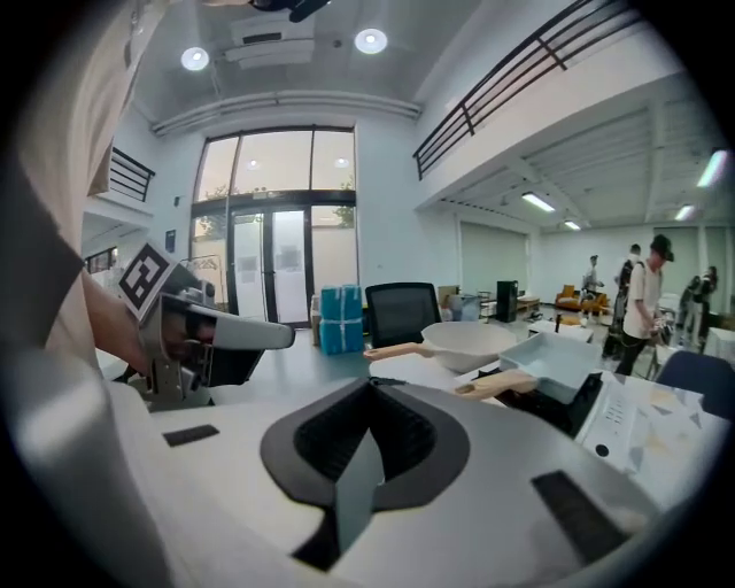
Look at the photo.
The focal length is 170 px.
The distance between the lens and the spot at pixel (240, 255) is 287 centimeters.
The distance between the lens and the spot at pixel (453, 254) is 378 centimeters.
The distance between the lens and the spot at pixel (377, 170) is 323 centimeters.
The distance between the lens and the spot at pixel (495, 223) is 399 centimeters.
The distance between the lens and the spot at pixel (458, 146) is 215 centimeters.
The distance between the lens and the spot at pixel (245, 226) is 285 centimeters.
